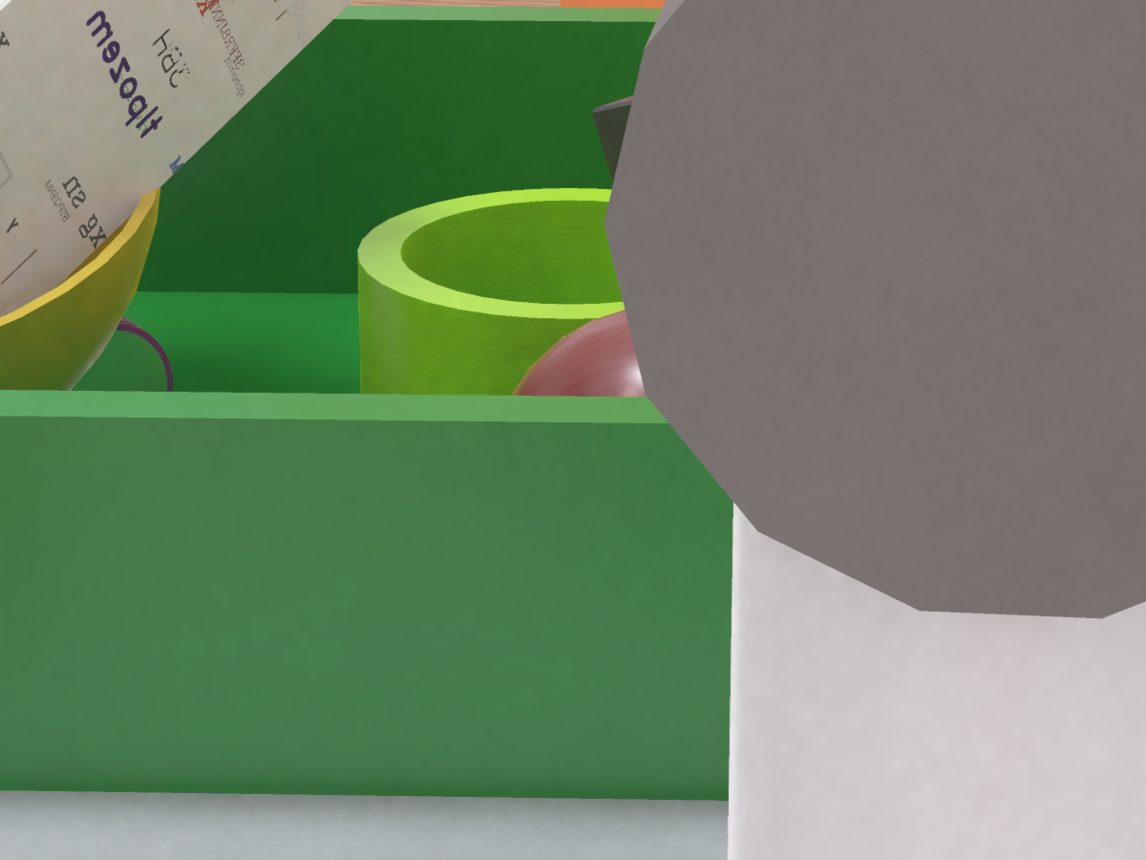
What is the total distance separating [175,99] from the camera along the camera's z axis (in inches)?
32.73

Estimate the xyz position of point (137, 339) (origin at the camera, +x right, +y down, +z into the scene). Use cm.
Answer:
(-9.8, -2.0, 88.6)

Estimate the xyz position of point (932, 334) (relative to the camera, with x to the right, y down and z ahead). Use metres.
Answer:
(0.040, -0.011, 0.437)

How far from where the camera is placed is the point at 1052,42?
0.424 metres

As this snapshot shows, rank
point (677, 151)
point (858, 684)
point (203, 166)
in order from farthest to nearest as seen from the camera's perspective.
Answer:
point (203, 166), point (858, 684), point (677, 151)

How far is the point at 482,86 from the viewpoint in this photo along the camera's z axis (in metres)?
0.985

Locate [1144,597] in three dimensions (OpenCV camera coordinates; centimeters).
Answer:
(6.5, 1.9, 44.4)

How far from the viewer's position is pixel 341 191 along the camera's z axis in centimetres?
99.5

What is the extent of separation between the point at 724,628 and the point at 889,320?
29.0cm

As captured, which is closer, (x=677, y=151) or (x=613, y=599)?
(x=677, y=151)

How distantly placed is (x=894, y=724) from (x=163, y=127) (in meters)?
0.393

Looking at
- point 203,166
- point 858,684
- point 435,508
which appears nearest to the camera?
point 858,684

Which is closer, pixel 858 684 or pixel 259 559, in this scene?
pixel 858 684

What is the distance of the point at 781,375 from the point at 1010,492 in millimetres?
29

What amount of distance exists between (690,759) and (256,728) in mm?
81

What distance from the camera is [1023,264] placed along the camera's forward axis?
433mm

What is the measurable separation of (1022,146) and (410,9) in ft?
1.881

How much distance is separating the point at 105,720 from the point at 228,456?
0.059 metres

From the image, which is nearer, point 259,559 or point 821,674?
point 821,674

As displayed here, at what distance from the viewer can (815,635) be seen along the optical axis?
47.7 centimetres

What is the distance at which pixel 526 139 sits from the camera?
989 millimetres

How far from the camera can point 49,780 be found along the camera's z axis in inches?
29.06

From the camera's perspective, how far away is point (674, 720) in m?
0.730
